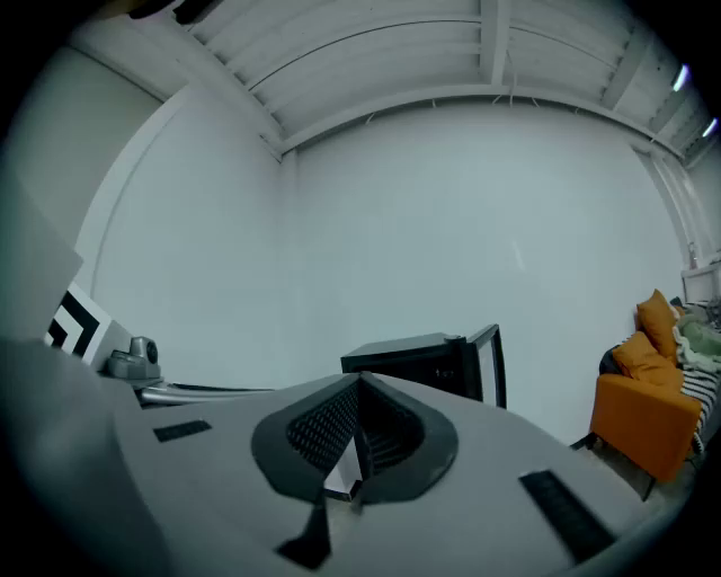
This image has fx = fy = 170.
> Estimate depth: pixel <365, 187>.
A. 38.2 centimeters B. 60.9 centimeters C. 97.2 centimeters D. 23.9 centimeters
C.
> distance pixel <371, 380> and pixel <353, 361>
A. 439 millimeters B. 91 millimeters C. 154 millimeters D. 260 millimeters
A.
